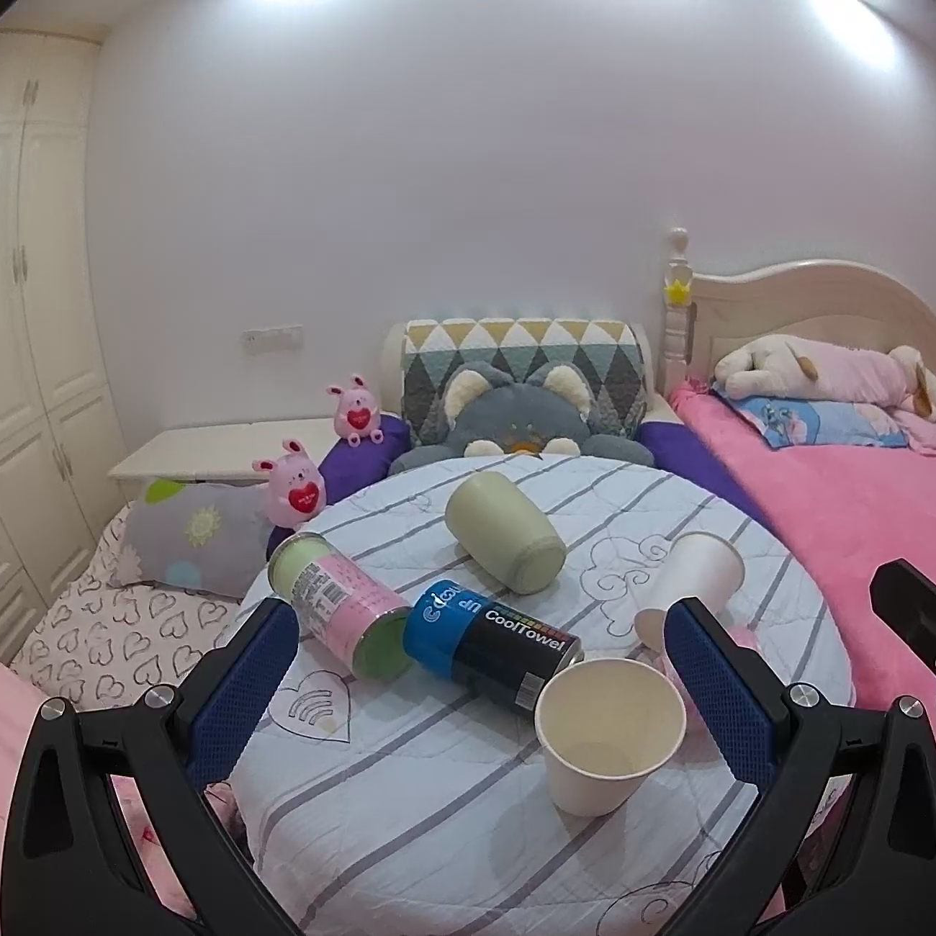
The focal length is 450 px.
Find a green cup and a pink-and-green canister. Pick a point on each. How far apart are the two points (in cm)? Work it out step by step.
Green cup: pixel (505, 533), depth: about 36.7 cm
Pink-and-green canister: pixel (338, 605), depth: about 28.5 cm
Offset in the image plane: about 12.6 cm
Depth offset = 36.7 - 28.5 = 8.2 cm
Distance = sqrt(offset in the image plane^2 + depth offset^2) = sqrt(12.6^2 + 8.2^2) = 15.0 cm
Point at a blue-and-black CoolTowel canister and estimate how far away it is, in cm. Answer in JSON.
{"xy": [492, 648], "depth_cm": 25.8}
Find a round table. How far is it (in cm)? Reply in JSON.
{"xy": [415, 806], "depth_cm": 20.6}
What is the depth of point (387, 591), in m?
0.303
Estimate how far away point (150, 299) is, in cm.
125.6
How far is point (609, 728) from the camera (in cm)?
21.9
